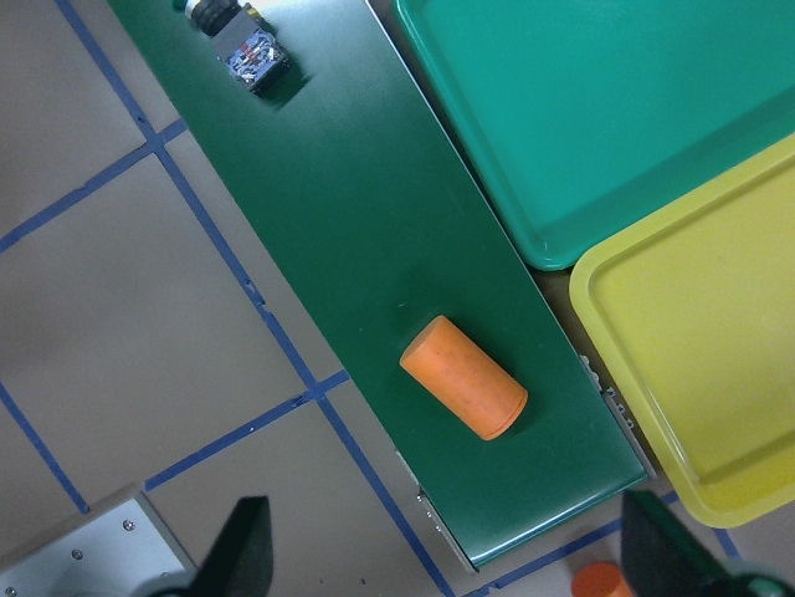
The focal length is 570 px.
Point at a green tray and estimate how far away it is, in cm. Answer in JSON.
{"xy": [340, 167], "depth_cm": 40.1}
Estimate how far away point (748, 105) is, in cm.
44.4
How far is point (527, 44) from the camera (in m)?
0.444
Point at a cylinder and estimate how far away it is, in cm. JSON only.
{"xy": [442, 360], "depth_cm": 39.6}
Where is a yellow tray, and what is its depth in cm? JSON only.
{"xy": [683, 299], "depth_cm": 47.1}
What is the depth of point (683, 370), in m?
0.482
